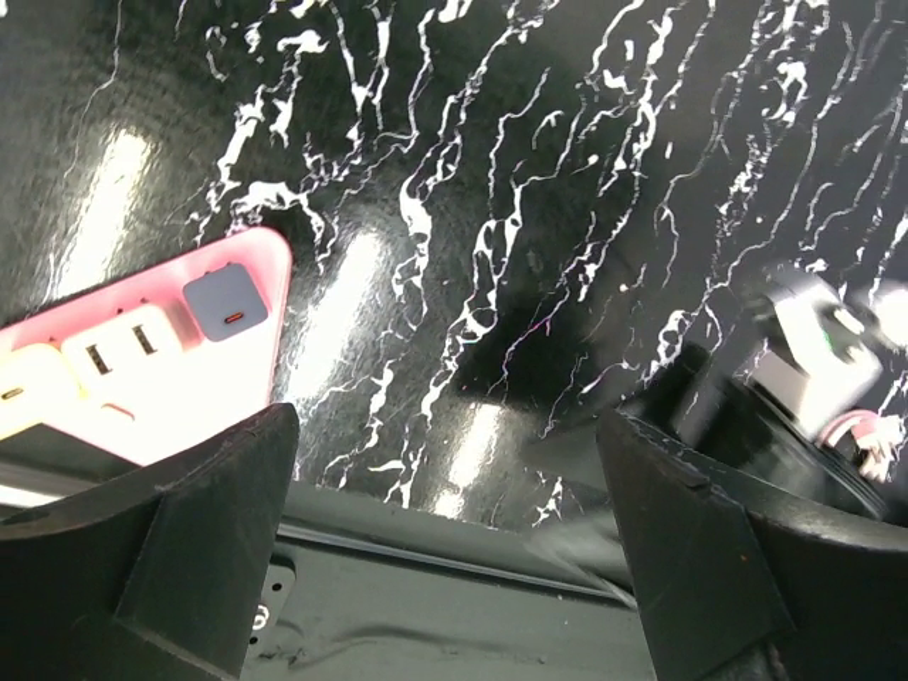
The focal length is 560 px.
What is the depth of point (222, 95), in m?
0.269
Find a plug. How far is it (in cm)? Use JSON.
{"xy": [39, 383], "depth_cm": 20.8}
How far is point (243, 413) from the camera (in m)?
0.275
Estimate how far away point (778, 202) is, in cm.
41.3
